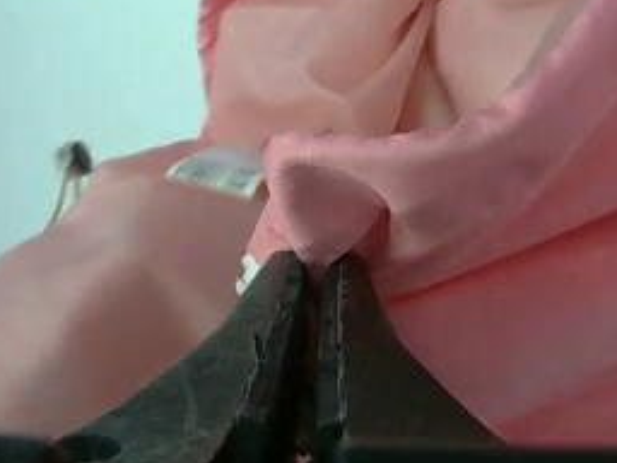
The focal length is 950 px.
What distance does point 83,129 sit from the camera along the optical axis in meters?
0.532

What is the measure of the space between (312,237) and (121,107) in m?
0.373

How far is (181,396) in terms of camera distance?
0.092 meters

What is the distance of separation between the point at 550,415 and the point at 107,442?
13.3 centimetres

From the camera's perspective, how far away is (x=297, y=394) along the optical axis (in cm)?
10.9

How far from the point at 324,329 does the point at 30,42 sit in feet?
1.661

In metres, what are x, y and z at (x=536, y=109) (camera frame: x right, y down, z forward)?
(0.037, -0.020, 0.153)

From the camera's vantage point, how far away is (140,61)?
19.01 inches

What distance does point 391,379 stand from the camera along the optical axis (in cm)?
9.5

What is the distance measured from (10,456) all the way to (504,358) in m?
0.152

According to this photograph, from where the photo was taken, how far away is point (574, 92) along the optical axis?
0.157 meters

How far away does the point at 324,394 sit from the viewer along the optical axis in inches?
3.66

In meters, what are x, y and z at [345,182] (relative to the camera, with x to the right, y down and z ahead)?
(0.006, -0.008, 0.147)

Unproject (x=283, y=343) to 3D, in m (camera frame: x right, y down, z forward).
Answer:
(-0.003, 0.012, 0.107)

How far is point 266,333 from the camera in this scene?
0.109 m

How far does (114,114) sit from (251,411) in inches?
17.22

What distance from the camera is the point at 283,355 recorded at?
0.342 feet

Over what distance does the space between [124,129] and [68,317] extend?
0.881 feet
